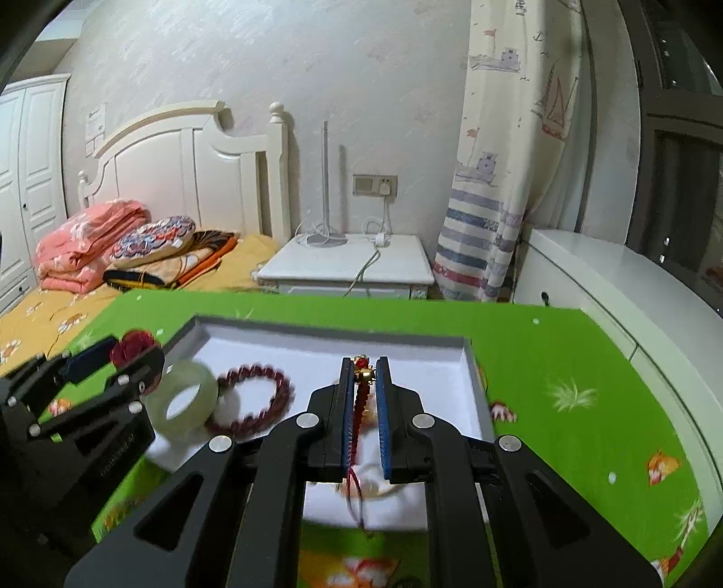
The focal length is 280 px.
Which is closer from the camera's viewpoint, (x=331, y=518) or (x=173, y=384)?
(x=331, y=518)

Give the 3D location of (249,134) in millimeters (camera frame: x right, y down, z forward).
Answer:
(-476, -684, 942)

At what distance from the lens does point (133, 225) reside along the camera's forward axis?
965 millimetres

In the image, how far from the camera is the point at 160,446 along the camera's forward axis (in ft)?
0.515

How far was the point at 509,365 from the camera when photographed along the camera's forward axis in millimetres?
254

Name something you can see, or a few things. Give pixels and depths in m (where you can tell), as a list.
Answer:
- dark red bead bracelet (252, 398)
- grey tray (444, 370): 0.249 m
- pale jade bangle (182, 400)
- white cabinet (624, 290)
- green cartoon-print cloth (565, 389): 0.215 m

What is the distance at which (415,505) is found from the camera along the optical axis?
140 millimetres

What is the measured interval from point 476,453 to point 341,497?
0.126 meters

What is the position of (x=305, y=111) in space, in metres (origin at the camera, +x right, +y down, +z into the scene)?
(-0.229, -0.729, 0.896)

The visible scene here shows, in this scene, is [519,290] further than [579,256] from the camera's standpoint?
Yes

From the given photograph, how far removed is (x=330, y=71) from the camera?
2.652 feet

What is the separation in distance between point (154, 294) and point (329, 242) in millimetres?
712

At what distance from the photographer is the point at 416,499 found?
14.4cm

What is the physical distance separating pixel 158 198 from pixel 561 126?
5.220 feet

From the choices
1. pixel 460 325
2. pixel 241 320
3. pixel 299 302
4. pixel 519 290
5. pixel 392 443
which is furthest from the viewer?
pixel 519 290

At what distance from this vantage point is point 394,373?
0.814ft

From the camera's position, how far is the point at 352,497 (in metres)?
0.145

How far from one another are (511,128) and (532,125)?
0.238m
